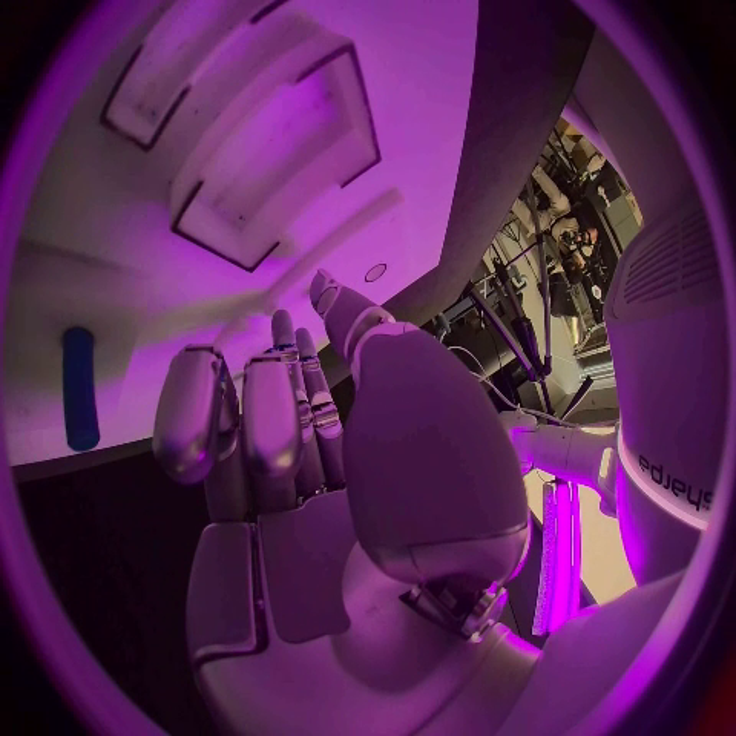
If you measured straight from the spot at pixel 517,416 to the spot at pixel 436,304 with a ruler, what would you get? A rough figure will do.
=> 302 mm
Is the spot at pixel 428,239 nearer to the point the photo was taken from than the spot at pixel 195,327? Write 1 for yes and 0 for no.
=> 0
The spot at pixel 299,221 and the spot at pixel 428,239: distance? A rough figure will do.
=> 143 mm
